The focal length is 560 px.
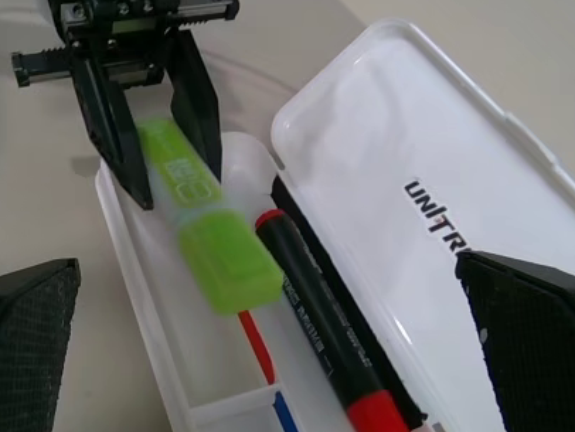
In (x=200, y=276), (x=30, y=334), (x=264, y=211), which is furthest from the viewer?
(x=264, y=211)

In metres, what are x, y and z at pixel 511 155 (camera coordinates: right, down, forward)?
(0.095, -0.026, 0.249)

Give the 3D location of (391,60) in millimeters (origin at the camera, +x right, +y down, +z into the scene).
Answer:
(52, -79, 292)

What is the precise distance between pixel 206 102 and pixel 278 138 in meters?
0.066

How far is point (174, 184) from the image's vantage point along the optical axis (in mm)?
225

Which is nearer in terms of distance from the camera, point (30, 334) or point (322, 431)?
point (30, 334)

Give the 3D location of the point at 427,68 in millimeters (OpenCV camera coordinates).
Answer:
(67, -71, 280)

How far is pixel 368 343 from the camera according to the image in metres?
0.238

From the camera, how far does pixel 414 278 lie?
260 mm

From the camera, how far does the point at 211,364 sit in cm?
22.2

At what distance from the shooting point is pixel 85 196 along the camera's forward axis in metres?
0.264

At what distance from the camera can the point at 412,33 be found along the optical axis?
0.285 m

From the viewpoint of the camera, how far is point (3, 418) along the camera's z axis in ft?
0.210

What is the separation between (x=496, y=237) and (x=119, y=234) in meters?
0.165

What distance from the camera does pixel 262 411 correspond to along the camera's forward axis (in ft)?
0.703

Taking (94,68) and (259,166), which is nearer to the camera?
(94,68)

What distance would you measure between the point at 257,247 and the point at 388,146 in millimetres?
107

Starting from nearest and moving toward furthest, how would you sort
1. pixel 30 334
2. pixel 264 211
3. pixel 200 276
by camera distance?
pixel 30 334 < pixel 200 276 < pixel 264 211

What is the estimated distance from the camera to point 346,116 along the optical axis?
0.301 m

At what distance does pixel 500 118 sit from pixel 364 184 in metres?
0.068

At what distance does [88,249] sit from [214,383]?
0.083 m

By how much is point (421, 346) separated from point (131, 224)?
5.56 inches
